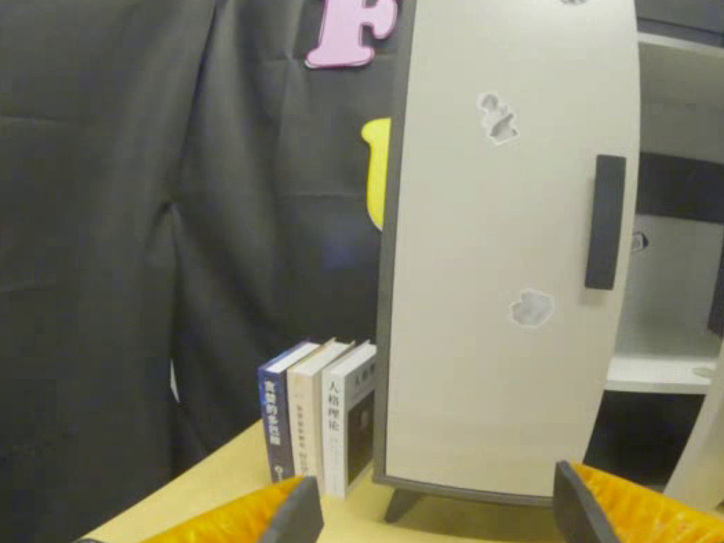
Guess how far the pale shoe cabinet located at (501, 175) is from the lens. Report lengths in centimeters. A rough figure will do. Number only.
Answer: 44
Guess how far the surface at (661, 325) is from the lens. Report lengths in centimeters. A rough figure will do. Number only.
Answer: 65
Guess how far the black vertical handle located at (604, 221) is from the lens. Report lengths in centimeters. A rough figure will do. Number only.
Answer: 38
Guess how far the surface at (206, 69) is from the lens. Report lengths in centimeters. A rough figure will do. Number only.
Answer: 106
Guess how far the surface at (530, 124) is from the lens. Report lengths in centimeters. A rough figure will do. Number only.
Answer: 42
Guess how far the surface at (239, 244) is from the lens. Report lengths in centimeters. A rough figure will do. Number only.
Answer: 107
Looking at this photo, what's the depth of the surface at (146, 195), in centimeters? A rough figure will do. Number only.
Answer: 100
